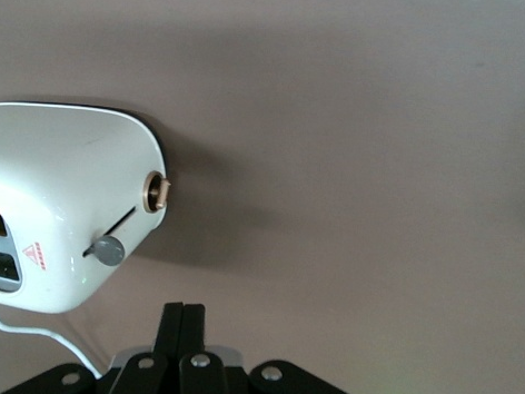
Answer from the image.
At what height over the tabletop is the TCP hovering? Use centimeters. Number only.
25.7

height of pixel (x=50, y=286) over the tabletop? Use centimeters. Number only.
16.4

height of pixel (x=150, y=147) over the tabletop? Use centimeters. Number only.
2.8

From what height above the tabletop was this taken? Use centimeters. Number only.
36.7

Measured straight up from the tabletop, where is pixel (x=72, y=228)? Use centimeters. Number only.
15.1

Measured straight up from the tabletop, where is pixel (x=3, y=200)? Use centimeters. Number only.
16.5

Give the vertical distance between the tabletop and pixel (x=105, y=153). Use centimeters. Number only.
8.1

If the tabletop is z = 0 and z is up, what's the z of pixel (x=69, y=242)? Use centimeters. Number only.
15.6

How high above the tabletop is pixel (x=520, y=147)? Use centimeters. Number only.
0.0

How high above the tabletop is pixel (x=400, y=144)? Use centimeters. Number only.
0.0

